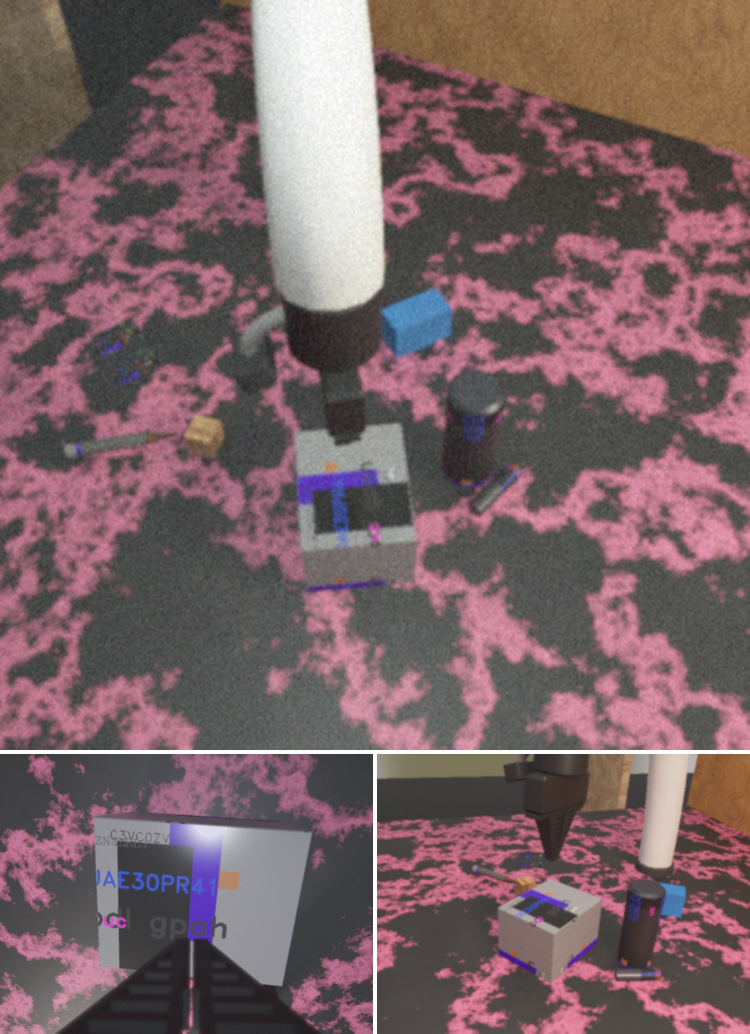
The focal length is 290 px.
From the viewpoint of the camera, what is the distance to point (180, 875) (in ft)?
0.565

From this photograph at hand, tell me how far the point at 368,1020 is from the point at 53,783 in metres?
0.377

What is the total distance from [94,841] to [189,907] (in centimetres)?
13.1

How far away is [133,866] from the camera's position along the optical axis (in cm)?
17.3

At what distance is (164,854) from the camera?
0.169m

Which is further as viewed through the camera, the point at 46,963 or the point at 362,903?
the point at 46,963

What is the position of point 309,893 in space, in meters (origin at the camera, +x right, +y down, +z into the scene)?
(0.110, -0.001, 0.256)

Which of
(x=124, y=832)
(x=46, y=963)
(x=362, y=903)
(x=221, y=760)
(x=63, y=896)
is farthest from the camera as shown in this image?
(x=46, y=963)

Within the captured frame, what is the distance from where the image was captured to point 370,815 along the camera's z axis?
9.11 inches

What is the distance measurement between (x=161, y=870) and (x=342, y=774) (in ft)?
0.549

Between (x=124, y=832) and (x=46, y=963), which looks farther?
(x=46, y=963)

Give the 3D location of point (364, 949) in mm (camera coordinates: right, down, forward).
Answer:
(167, 52, 268)

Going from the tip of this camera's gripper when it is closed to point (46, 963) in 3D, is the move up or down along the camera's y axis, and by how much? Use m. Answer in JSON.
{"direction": "down", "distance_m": 0.051}

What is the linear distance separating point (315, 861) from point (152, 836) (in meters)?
0.154

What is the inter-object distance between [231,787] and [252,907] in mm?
113

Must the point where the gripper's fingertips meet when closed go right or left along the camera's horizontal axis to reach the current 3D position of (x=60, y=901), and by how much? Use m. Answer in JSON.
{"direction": "left", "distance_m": 0.126}

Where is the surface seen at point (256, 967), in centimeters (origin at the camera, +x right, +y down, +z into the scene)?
(4.6, 4.8, 18.7)

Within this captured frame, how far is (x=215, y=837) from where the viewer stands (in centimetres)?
16.3

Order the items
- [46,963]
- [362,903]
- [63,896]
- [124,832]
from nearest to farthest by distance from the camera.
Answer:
[124,832], [362,903], [63,896], [46,963]

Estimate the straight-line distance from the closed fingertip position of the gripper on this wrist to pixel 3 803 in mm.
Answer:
244

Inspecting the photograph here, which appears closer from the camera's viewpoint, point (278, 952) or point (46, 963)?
point (278, 952)

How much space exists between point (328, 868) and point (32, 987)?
1.078 feet

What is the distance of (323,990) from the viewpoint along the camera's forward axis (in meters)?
0.285

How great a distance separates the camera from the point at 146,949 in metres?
0.190

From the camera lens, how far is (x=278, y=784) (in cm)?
23.1

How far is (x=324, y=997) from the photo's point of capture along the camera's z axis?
287mm

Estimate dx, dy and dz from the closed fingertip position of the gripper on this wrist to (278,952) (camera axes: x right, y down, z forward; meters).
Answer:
(0.057, 0.014, 0.071)
